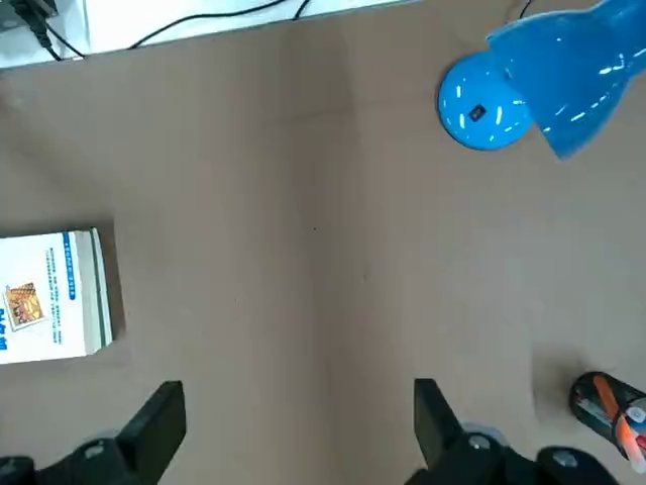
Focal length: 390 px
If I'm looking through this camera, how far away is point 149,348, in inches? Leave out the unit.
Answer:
22.6
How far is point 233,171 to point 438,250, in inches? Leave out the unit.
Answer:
12.6
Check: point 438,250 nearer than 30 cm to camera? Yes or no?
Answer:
No
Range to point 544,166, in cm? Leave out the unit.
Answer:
56.7
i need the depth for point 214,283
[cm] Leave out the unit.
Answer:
57.2
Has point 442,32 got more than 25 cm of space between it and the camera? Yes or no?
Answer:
Yes
